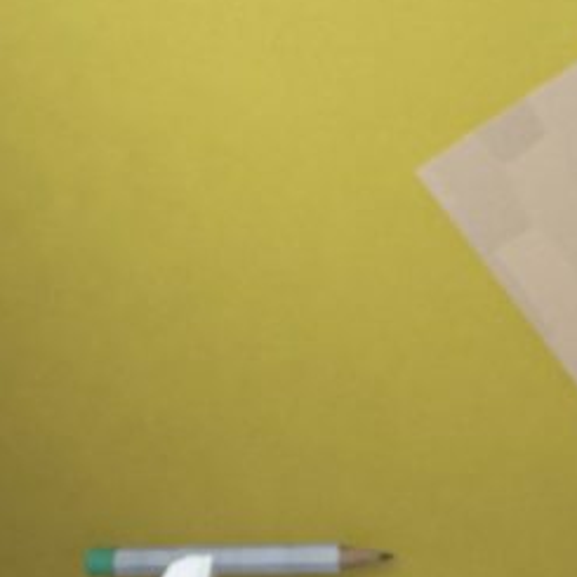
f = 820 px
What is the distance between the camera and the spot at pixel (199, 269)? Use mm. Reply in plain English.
The camera sees the spot at pixel (199, 269) at a depth of 243 mm.

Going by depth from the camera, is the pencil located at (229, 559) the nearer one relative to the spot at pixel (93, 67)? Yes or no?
no

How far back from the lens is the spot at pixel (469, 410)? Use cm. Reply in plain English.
The distance between the lens and the spot at pixel (469, 410) is 26 cm.

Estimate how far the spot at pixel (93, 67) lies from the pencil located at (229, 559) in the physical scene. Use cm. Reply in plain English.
A string stretched from the pencil located at (229, 559) to the spot at pixel (93, 67) would measure 17 cm.

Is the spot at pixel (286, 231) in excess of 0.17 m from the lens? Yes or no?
yes

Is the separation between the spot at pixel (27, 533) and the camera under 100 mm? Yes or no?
no

